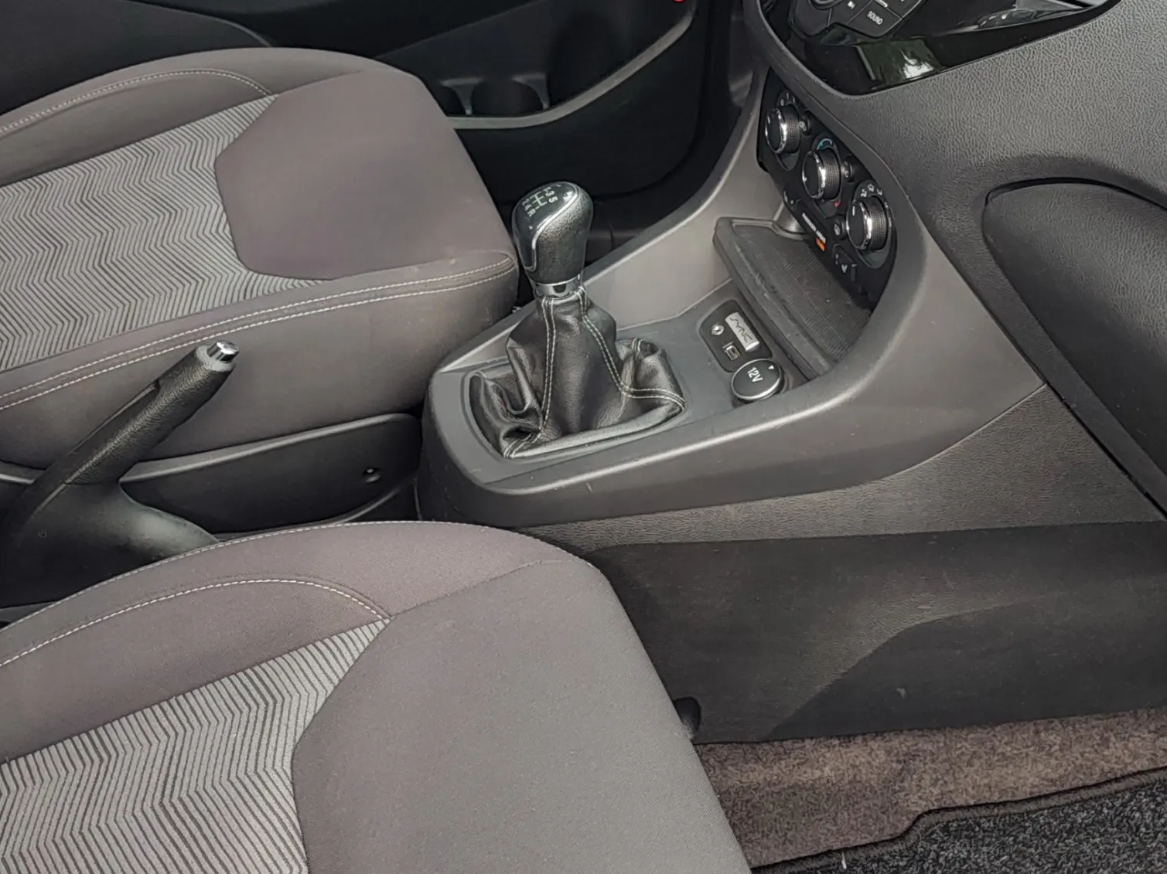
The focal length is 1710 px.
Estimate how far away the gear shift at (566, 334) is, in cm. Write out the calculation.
Endpoints: (571, 182), (571, 452)
True size ≈ 17.4 cm
Apparent size = 452 - 182 = 270 px
Distance = focal length × true size / apparent size = 1710 × 17.4 / 270 = 110.2 cm
